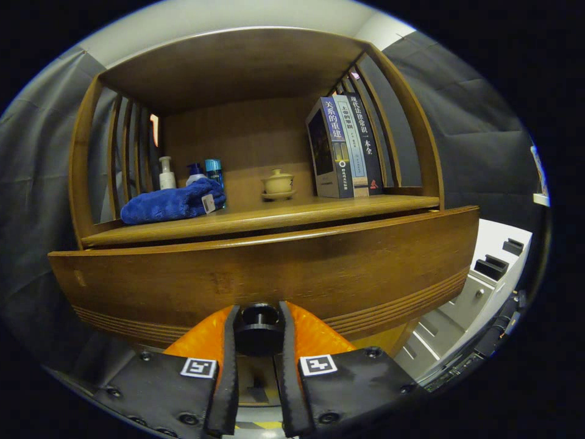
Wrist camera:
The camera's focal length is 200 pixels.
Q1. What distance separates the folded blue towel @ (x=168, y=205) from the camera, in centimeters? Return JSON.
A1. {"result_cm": 28.7}

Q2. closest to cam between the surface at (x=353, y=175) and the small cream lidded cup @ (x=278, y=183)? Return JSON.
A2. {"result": "surface at (x=353, y=175)"}

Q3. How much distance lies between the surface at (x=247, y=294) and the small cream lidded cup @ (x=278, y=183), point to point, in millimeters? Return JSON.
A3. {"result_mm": 382}

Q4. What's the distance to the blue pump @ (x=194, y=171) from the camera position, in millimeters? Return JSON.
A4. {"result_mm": 502}

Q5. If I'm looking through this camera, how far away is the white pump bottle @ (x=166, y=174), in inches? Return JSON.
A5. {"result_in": 19.1}

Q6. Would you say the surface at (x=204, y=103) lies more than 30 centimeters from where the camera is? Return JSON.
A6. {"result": true}

